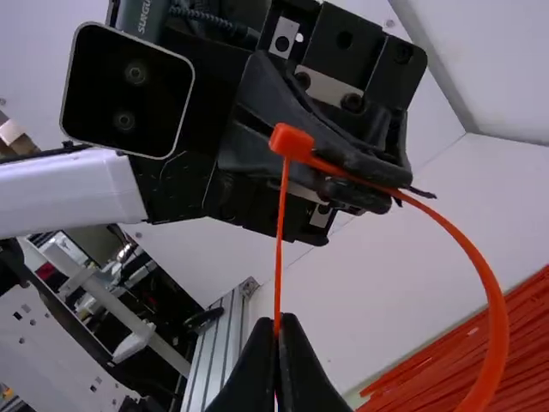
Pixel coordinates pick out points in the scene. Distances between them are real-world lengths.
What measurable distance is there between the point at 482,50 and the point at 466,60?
5.7 centimetres

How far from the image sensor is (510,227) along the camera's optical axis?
47.6cm

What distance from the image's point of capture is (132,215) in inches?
9.17

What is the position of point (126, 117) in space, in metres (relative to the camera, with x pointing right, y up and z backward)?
(-0.057, 0.035, -0.127)

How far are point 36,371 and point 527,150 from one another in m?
0.759

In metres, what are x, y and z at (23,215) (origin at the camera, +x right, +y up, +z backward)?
(-0.185, -0.004, -0.244)

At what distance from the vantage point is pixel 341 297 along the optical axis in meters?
0.605

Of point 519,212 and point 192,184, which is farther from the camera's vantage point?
point 519,212

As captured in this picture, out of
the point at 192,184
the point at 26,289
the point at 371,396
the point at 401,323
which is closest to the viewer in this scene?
the point at 192,184

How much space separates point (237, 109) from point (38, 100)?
757 millimetres

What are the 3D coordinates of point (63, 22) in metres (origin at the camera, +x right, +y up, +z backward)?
(-0.411, 0.363, -0.646)

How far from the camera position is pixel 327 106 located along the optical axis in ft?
0.413

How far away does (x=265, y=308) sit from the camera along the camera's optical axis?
0.746 metres

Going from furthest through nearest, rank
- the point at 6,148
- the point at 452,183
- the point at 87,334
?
the point at 6,148 → the point at 87,334 → the point at 452,183

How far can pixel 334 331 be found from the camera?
0.548m

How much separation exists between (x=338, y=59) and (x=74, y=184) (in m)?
0.196

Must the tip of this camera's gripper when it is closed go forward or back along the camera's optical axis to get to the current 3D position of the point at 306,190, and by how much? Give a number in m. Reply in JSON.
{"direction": "forward", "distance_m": 0.042}

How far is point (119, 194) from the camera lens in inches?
8.99

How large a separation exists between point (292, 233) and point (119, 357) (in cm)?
106.7

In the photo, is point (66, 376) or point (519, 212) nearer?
point (66, 376)

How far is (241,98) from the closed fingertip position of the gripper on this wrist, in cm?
8.6

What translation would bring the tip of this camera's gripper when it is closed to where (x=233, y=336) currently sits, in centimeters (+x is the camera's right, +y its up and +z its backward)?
(-8.5, -22.1, -58.1)

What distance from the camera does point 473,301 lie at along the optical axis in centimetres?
42.4

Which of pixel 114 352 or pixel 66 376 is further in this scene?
pixel 114 352

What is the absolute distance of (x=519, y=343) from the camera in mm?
343

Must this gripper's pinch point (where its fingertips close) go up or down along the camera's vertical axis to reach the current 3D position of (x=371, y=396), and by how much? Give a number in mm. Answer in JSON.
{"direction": "down", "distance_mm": 197}

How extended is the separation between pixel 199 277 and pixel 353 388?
497mm
